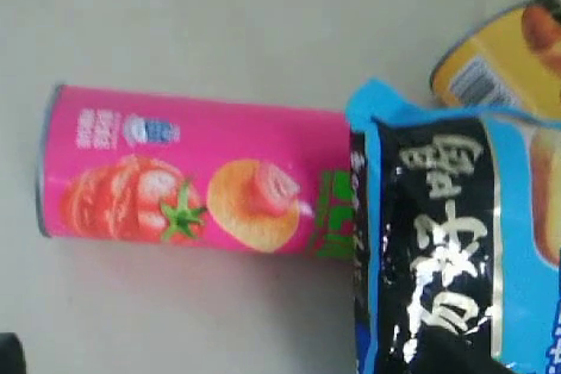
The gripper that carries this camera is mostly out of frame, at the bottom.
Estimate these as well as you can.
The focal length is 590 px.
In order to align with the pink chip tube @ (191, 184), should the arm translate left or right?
Left.
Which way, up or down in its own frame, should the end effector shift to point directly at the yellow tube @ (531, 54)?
Up.
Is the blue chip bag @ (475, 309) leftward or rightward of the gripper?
Right.
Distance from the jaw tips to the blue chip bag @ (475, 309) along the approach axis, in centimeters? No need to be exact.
About 7 cm.
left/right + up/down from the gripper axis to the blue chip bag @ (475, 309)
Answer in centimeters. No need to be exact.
9 cm to the right, then 3 cm down.
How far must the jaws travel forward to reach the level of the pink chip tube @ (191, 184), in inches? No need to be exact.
About 4 in.
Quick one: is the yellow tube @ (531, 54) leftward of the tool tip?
No.
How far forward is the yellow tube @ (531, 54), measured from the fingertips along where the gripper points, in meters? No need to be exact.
About 0.19 m.
